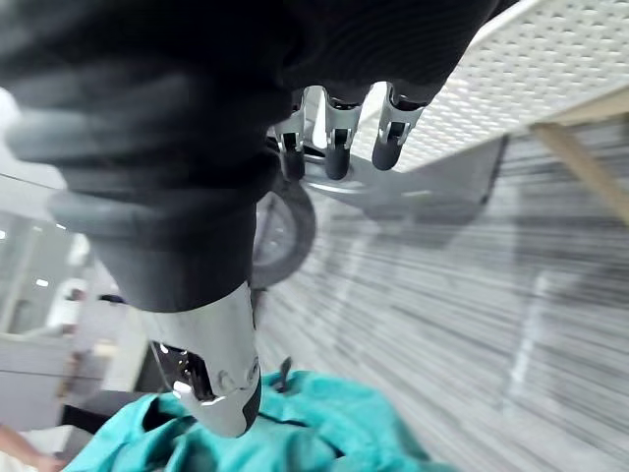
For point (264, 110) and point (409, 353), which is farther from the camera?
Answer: Point (409, 353).
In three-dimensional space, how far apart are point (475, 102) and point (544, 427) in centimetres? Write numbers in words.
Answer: Sixty-six centimetres.
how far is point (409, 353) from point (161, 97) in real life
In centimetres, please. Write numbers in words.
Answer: One hundred two centimetres.
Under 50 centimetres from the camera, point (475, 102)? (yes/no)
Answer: Yes.
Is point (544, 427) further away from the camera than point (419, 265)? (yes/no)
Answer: No.
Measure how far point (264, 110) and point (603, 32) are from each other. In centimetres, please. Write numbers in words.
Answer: Twenty-seven centimetres.
